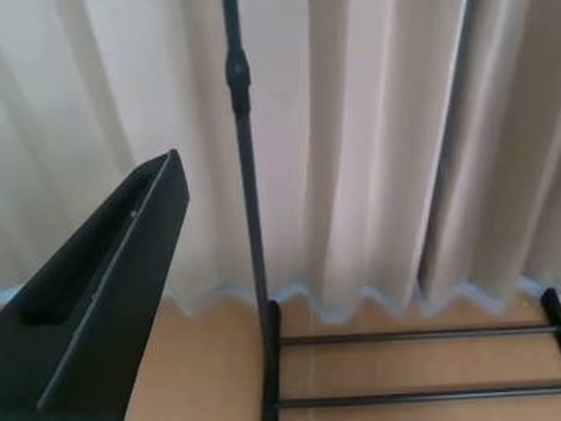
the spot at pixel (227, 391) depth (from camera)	1.3m
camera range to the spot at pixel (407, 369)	1.3m
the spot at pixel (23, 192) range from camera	1.2m
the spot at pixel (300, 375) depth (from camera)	1.3m
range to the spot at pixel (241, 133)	0.8m
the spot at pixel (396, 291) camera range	1.4m
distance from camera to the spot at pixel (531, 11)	0.9m
